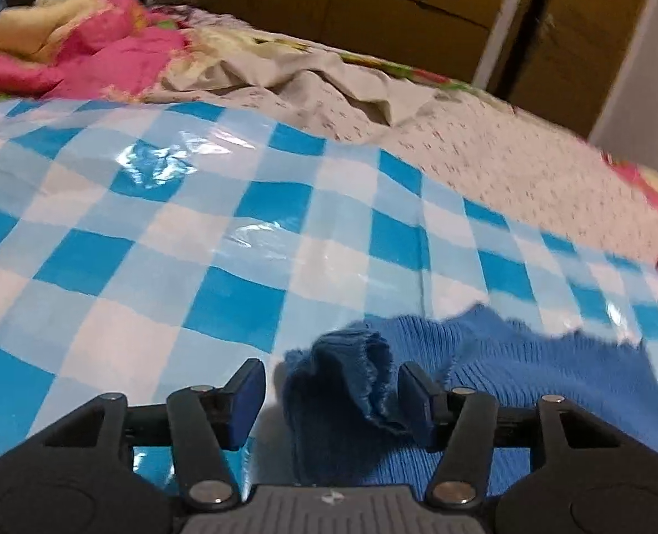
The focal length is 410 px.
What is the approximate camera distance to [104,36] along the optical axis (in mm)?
513

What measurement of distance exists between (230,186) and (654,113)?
2.889 metres

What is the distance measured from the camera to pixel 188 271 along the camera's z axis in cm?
26.4

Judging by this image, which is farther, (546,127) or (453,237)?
(546,127)

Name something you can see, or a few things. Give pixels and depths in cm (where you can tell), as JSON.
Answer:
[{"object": "blue-and-white checked plastic sheet", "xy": [228, 242], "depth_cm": 29.6}, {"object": "bunched cuff", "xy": [355, 377]}, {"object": "pink quilt", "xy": [95, 49], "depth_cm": 50.4}]

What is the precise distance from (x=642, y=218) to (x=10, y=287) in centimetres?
98.3

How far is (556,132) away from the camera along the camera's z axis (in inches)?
38.81

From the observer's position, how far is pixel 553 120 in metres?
2.478

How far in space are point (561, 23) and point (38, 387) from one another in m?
2.909

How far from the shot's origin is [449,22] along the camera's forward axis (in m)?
1.785

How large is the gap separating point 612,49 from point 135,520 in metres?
3.268

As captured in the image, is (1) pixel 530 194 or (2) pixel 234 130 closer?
(2) pixel 234 130

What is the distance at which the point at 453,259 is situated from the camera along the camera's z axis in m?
0.358

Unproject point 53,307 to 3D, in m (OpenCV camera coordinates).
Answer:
(-0.166, 0.024, 0.209)

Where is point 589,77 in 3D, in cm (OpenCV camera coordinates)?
(181.3, -133.0, 224.8)

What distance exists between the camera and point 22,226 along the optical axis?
252 millimetres

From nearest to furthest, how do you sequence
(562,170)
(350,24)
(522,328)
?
(522,328) → (562,170) → (350,24)

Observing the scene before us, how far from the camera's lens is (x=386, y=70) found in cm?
91.7
